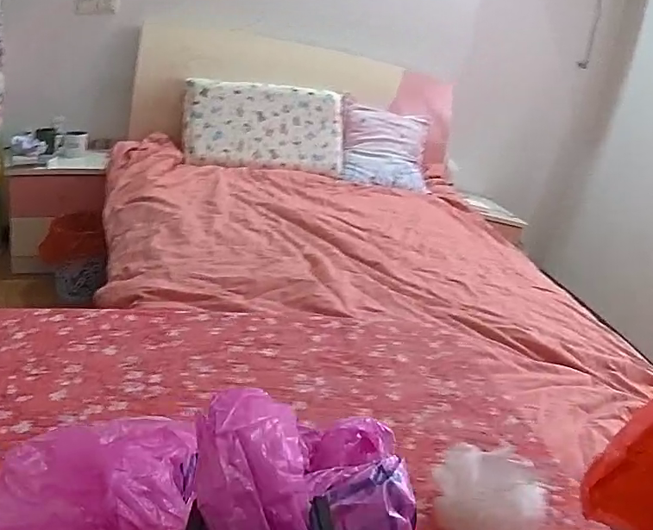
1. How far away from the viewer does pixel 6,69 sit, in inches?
~74.0 inches
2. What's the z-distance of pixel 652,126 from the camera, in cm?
~259.9 centimetres
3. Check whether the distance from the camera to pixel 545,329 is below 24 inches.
No
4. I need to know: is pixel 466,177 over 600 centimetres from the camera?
No
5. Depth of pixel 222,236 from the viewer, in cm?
~139.5 centimetres
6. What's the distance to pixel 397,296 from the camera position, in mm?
~1295 millimetres
